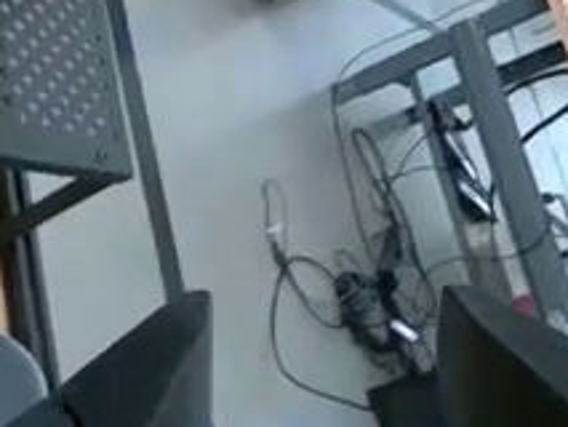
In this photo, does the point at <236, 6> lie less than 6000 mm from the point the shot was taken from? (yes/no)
Yes
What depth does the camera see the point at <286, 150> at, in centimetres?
The distance between the lens and the point at <286, 150> is 261.3 cm.
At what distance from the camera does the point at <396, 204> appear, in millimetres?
The estimated depth of the point at <396, 204> from the camera is 3053 mm.
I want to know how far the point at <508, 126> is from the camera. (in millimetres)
The point at <508, 126> has a depth from the camera of 2646 mm.
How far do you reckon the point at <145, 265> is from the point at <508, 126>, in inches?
The actual distance between the point at <145, 265> and the point at <508, 126> is close to 50.4 in.
